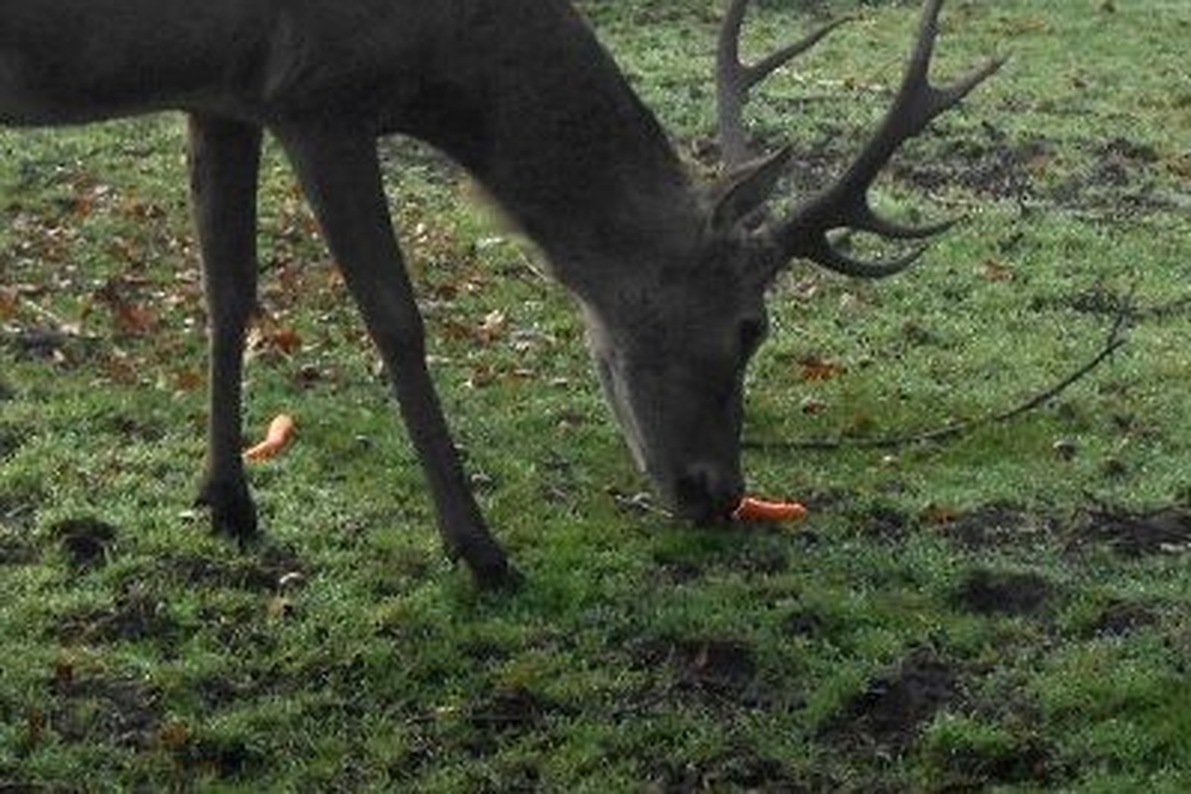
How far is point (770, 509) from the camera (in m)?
7.590
